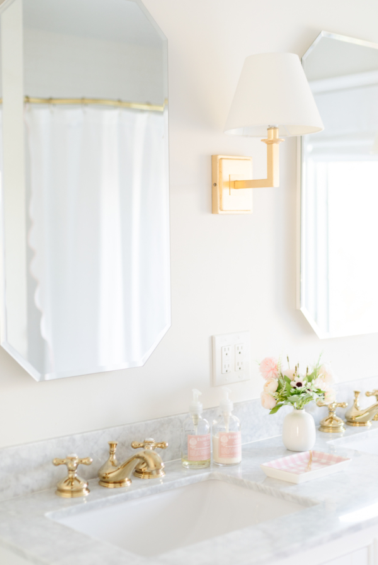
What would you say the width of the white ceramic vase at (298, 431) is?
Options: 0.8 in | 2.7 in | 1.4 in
2.7 in
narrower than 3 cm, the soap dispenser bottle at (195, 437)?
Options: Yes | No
No
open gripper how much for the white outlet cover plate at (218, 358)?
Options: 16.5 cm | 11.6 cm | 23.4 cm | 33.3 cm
11.6 cm
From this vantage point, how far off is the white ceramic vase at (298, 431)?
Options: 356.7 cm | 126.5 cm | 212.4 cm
212.4 cm
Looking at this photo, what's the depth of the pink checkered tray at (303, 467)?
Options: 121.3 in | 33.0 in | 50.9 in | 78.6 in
78.6 in
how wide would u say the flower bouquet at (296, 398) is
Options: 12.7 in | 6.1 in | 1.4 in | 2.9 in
6.1 in
